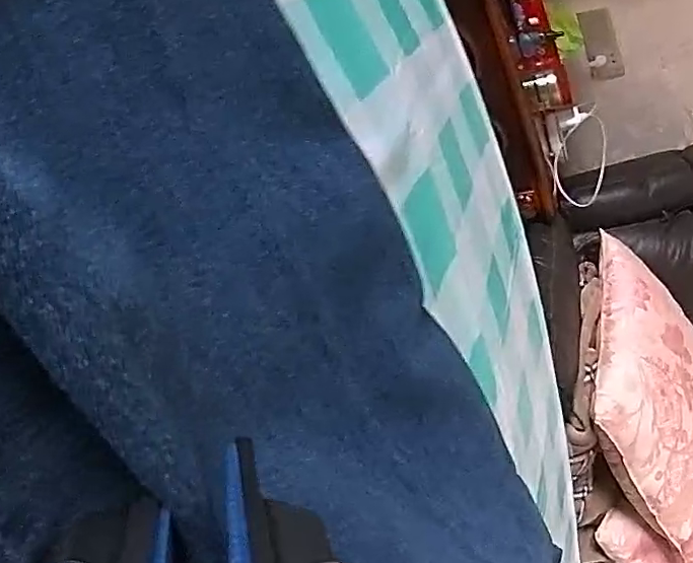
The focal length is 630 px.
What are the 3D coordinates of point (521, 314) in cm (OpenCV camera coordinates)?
(16.5, 3.0, 57.4)

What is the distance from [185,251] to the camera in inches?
5.95

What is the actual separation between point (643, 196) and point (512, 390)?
107.3 cm

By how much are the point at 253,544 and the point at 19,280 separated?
0.065 metres

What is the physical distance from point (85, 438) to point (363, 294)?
0.403 feet

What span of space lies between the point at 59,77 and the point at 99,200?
1.20 inches

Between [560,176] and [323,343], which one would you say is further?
[560,176]

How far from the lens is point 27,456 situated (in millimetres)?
106

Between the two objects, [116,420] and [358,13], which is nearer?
[116,420]

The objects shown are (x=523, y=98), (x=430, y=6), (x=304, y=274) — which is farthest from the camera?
(x=523, y=98)

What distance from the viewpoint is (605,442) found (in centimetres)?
97.3

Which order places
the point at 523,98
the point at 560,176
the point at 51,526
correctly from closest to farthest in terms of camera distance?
the point at 51,526
the point at 523,98
the point at 560,176

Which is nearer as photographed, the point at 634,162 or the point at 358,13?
the point at 358,13

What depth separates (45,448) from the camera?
110mm

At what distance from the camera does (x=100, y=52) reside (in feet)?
0.449

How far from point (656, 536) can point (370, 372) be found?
3.890 feet

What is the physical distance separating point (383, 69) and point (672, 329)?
1021mm

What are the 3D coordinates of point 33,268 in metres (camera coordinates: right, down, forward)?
(-0.059, -0.003, 0.108)

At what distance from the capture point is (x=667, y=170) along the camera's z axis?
1366 mm

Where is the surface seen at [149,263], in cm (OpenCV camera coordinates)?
(-4.5, -0.4, 14.0)

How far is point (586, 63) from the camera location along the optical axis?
146.5 centimetres

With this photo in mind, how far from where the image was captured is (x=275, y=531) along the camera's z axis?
0.091 metres

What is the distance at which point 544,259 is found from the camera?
1.146 metres
